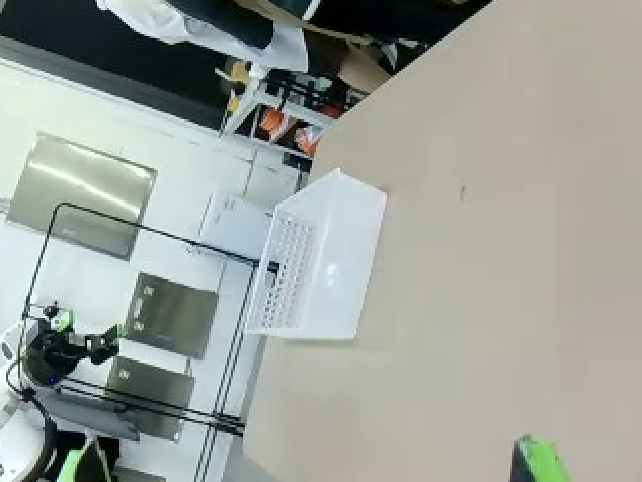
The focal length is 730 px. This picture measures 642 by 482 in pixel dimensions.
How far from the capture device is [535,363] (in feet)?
1.77

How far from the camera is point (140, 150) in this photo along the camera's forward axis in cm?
442.3

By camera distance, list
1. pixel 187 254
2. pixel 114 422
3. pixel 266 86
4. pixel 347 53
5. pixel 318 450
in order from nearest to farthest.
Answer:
pixel 318 450
pixel 347 53
pixel 266 86
pixel 114 422
pixel 187 254

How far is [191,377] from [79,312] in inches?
30.34

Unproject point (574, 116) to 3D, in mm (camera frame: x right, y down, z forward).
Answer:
(211, -103, 584)

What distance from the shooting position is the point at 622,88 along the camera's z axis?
53.0 cm

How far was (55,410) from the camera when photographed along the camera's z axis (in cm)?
399.1

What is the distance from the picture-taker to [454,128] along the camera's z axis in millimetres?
805

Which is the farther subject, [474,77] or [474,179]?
[474,77]

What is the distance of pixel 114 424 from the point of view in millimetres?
4097

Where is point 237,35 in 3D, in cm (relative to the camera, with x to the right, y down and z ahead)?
(-27.0, -67.4, 234.4)

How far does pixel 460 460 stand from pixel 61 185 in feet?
13.20

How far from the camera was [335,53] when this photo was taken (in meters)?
2.69

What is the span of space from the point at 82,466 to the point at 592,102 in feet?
1.73

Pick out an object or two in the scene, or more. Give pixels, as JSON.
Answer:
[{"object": "basket", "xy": [316, 256]}]

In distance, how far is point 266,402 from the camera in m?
1.16

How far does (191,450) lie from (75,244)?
142.1 cm

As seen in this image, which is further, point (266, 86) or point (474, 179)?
point (266, 86)
